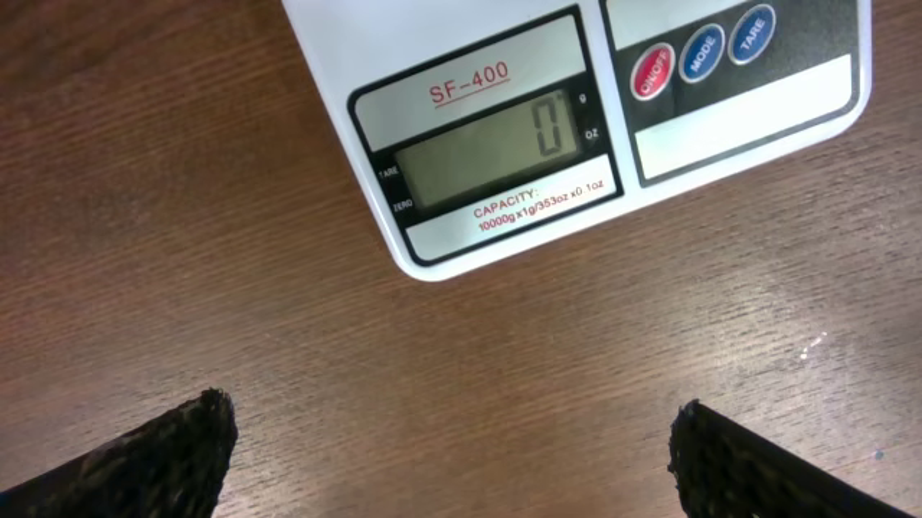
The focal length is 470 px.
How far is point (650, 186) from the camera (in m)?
0.143
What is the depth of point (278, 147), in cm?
15.2
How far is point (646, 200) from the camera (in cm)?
14.5
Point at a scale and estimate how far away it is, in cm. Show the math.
Position in the image: (536, 114)
Edges: (340, 140), (821, 140)
Apparent size = 821 - 340 = 481 px
Physical size ≈ 14.5 cm
Distance from the camera = focal length × physical size / apparent size = 470 × 14.5 / 481 = 14.2 cm
